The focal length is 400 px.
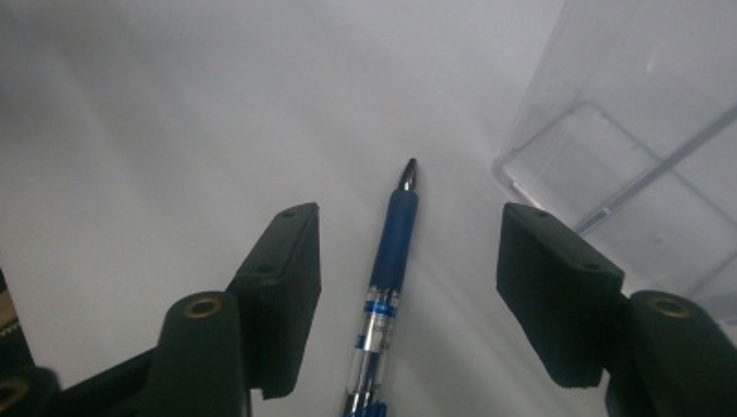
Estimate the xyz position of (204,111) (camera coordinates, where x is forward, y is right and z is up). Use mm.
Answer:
(183, -76, 45)

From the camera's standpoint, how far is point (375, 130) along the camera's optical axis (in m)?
0.175

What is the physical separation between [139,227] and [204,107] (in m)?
0.061

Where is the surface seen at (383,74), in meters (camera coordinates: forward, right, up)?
(0.186, 0.007, 0.062)

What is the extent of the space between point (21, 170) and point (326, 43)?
0.150 m

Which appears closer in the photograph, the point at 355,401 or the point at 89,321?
the point at 355,401

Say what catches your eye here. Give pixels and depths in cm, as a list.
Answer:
- blue pen (383, 283): 14.0 cm

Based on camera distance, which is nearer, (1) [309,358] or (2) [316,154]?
(1) [309,358]

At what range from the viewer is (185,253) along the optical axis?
0.158 m

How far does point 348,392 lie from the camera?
13.0 cm

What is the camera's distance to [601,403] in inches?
5.14

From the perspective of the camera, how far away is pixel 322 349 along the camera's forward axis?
142mm

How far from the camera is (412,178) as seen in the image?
0.157 meters

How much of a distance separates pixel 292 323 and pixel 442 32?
0.169 metres

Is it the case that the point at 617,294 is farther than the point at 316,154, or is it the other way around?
the point at 316,154

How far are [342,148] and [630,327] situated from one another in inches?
5.08

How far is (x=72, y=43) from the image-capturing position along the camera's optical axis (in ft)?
0.667

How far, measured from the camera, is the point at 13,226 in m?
0.167
